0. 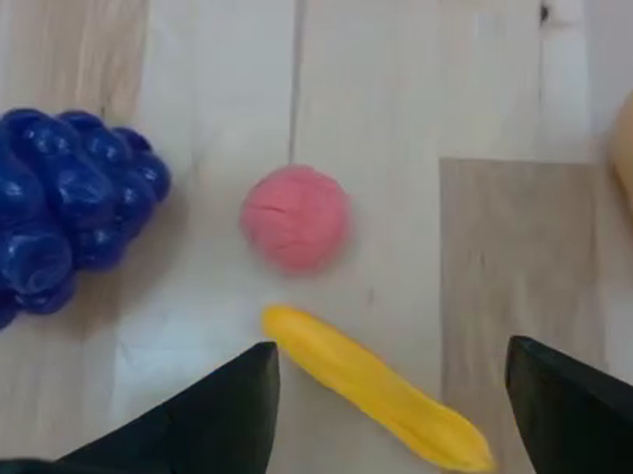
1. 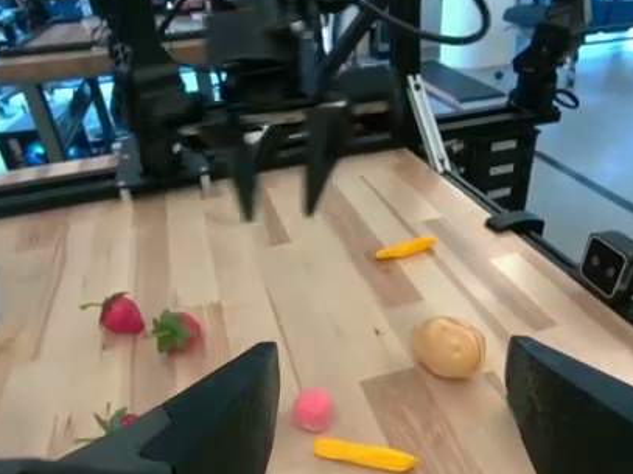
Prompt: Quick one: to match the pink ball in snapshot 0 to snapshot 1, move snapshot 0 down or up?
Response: down

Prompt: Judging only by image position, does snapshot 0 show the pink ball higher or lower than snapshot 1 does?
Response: higher

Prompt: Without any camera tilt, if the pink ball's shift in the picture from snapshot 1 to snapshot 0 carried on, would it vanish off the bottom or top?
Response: top

